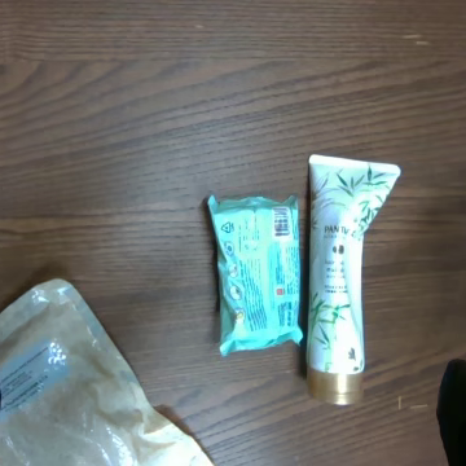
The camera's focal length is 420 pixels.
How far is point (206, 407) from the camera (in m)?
0.369
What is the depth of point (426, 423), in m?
0.417
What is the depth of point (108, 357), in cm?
33.7
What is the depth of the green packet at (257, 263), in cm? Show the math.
Real size ≈ 12.4 cm
Edge pixels: (252, 198), (265, 347)
Size in pixels = √((265 − 252)² + (347 − 198)²) = 150 px
Distance from the camera = focal length × real size ÷ size in pixels = 420 × 12.4 ÷ 150 = 34.7 cm
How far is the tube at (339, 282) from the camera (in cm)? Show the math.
Real size ≈ 20.7 cm
Edge pixels: (324, 400), (355, 161)
Size in pixels = √((355 − 324)² + (400 − 161)²) = 241 px
Distance from the camera = focal length × real size ÷ size in pixels = 420 × 20.7 ÷ 241 = 36.1 cm
